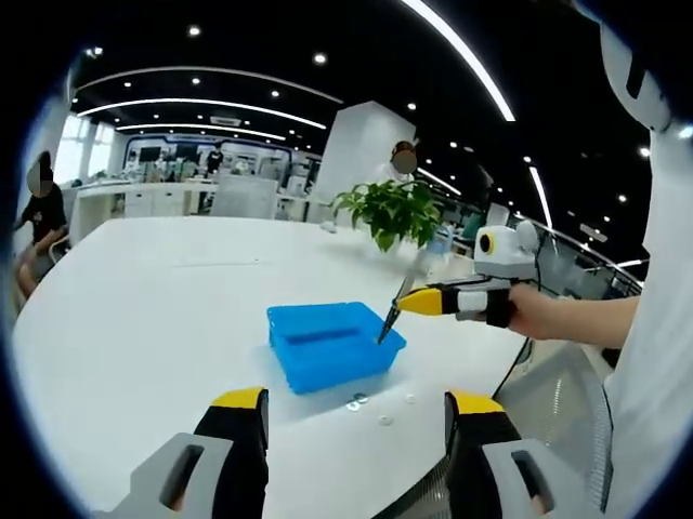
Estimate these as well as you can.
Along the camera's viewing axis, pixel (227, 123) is 335.3 centimetres out.
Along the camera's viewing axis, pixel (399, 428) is 22.7 centimetres out.
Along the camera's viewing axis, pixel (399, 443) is 20.6 centimetres out.
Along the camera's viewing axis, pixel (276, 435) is 18.1 centimetres out.
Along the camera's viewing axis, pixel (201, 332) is 27.2 centimetres out.
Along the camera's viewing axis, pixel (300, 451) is 17.2 centimetres out.
